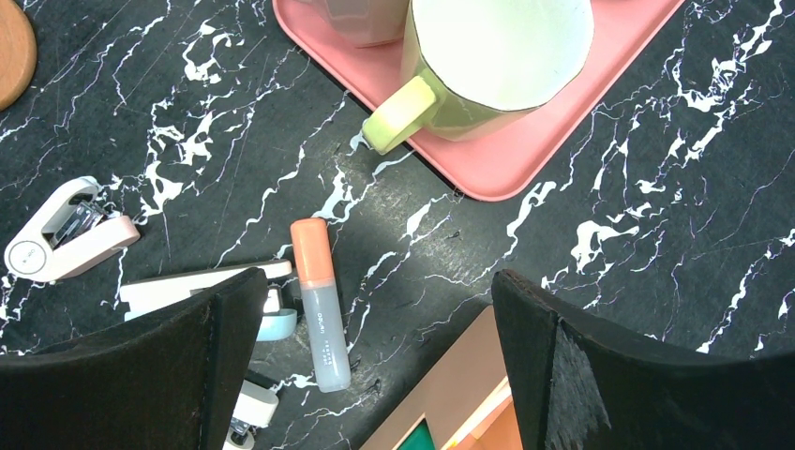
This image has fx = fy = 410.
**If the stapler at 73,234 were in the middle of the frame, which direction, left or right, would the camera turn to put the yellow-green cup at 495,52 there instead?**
Right

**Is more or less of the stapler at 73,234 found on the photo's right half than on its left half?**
Less

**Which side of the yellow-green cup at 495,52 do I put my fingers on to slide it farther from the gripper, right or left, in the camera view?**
Left

